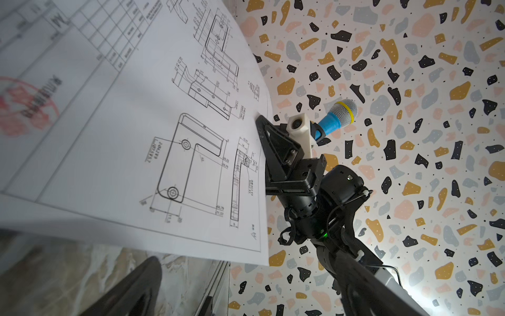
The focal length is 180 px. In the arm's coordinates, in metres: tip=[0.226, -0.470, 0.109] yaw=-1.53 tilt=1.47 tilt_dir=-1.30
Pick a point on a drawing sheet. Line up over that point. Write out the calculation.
Drawing sheet: pixel (134, 97)
Going straight down, the gripper lands at: (86, 255)
Offset right in the picture ≈ 0.029 m
Offset up in the picture ≈ 0.085 m
Picture right, in the arm's axes = (cos(yaw), sin(yaw)) = (cos(-1.53), sin(-1.53)) = (0.041, -0.999)
Picture up, in the arm's axes = (-sin(yaw), cos(yaw)) = (0.999, 0.041)
Move = offset right * picture right + offset up * picture up = 0.029 * (0.041, -0.999) + 0.085 * (0.999, 0.041) = (0.086, -0.025) m
Target = tip + move = (0.226, -0.470) + (0.086, -0.025) = (0.312, -0.495) m
Distance to move = sqrt(0.086^2 + (-0.025)^2) = 0.090 m
Lined up already (within 0.02 m)? 0.090 >= 0.02, so no
